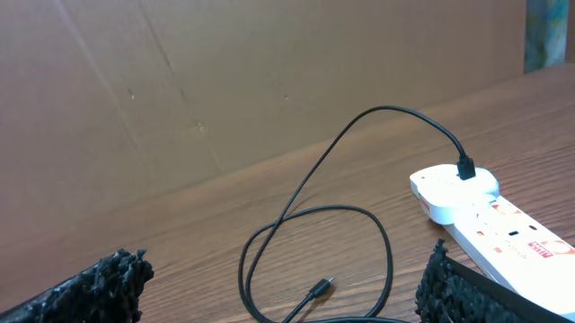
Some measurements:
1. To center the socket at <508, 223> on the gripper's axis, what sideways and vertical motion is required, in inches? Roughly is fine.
right: 8 inches / down: 4 inches
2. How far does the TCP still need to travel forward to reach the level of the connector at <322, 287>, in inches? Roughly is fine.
6 inches
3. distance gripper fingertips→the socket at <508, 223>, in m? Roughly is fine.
0.27 metres
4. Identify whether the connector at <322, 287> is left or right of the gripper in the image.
right
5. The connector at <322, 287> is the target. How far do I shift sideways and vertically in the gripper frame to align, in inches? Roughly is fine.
right: 1 inch, down: 7 inches
